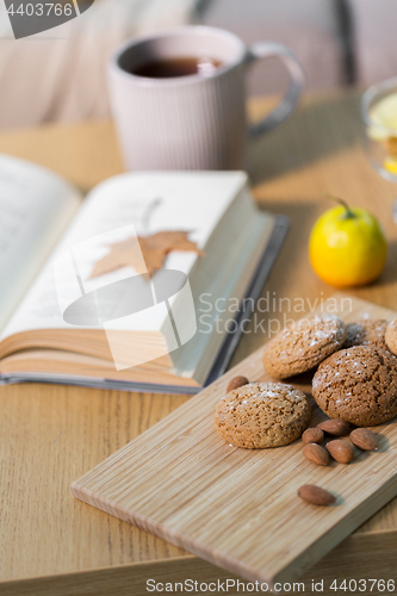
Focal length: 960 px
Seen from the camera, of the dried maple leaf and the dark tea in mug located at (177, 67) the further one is the dark tea in mug.
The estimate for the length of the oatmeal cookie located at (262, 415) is 50 mm.
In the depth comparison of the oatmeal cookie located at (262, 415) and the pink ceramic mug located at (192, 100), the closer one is the oatmeal cookie.
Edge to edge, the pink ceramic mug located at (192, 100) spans 102 mm.
